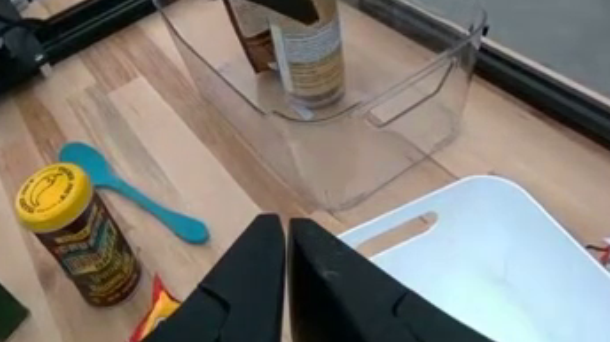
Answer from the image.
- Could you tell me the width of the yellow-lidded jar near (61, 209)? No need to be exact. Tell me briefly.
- Maybe 5 cm.
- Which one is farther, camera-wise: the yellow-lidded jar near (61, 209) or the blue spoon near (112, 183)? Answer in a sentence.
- That's the blue spoon.
